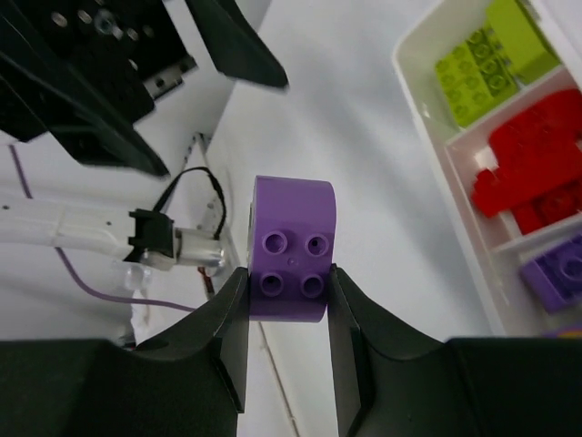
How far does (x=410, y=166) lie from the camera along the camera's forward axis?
1.122ft

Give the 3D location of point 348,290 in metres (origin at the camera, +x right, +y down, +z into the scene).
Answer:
(0.016, 0.021, 0.113)

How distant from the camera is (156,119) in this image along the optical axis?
2.699 feet

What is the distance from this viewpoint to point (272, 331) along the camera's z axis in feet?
1.622

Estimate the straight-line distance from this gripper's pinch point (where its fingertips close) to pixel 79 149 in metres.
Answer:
0.150

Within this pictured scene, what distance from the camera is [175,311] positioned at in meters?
0.811

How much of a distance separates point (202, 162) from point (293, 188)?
688 mm

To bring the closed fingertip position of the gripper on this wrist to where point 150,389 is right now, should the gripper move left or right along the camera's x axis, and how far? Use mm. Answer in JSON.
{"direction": "left", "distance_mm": 18}

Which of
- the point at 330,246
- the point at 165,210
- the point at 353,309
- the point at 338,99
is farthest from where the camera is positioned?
the point at 165,210

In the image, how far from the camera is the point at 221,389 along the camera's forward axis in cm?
8.2

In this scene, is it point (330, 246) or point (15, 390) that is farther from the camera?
point (330, 246)

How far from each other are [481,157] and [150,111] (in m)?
0.248

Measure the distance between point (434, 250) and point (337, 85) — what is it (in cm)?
24.9

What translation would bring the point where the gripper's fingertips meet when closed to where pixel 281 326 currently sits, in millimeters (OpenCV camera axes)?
(-19, 117, 331)

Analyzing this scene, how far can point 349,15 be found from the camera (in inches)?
17.56

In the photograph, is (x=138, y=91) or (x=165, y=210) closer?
(x=138, y=91)

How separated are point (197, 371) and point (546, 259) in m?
0.232

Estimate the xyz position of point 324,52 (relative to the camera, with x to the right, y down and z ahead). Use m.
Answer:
(0.036, -0.230, 0.480)

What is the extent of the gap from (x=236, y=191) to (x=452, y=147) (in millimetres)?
434

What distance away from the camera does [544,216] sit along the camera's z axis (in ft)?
0.729

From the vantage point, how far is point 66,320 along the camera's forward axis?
125.2 cm

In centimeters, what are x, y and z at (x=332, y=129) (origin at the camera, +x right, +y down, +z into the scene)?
(4.3, -11.6, 44.4)

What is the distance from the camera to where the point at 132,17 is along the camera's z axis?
0.714ft

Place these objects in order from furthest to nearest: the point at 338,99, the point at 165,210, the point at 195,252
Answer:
the point at 165,210, the point at 195,252, the point at 338,99

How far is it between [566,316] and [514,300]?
32 millimetres

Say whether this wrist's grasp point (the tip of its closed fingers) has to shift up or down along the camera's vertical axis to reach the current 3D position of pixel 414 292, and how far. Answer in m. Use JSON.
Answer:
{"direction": "down", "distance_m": 0.041}

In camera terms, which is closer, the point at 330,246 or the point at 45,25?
the point at 330,246
